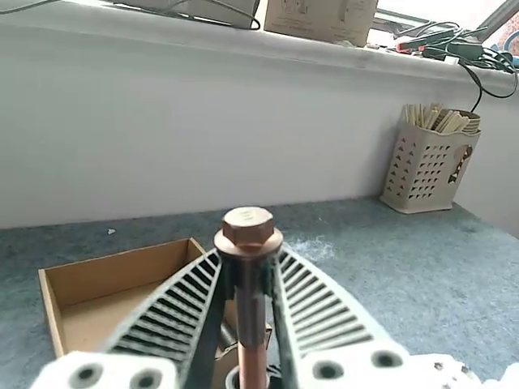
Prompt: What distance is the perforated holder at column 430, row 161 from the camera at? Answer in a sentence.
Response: The perforated holder at column 430, row 161 appears at a camera distance of 63.8 cm.

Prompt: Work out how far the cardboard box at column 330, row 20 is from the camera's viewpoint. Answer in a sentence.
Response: The cardboard box at column 330, row 20 is at a depth of 52.1 cm.

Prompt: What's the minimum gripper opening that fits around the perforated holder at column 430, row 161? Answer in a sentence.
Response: The true width of the perforated holder at column 430, row 161 is 14.3 cm.

